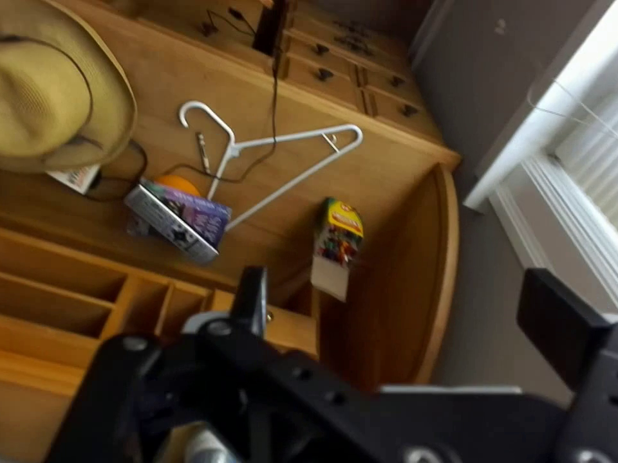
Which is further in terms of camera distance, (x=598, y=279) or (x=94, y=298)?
(x=94, y=298)

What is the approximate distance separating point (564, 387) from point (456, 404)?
1.883 ft

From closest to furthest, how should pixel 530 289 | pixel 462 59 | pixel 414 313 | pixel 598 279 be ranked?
pixel 530 289 → pixel 598 279 → pixel 414 313 → pixel 462 59

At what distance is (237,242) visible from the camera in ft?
3.246

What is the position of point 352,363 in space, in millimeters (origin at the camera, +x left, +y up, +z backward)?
(-89, -270, -968)

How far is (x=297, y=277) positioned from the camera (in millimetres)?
1025

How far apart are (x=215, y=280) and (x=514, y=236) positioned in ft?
1.990

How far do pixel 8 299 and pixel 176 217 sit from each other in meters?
0.295

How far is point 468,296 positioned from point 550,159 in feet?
0.846

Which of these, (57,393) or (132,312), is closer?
(57,393)

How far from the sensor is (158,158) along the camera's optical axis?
34.26 inches

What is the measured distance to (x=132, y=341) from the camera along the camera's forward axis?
0.105 m

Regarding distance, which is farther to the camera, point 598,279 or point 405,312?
point 405,312

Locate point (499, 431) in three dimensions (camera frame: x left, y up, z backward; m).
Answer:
(-0.034, -0.036, -0.085)

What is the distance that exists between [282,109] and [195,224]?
0.872 ft

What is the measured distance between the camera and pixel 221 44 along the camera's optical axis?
81.4 cm

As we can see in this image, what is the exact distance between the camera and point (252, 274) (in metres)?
0.145

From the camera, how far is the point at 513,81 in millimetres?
837

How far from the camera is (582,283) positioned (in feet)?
1.930

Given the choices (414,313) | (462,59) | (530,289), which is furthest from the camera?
(462,59)

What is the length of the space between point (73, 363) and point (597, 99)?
84.7 centimetres

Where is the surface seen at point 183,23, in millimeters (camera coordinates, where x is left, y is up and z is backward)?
(218, 363, -822)

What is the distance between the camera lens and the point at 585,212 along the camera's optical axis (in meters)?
0.646
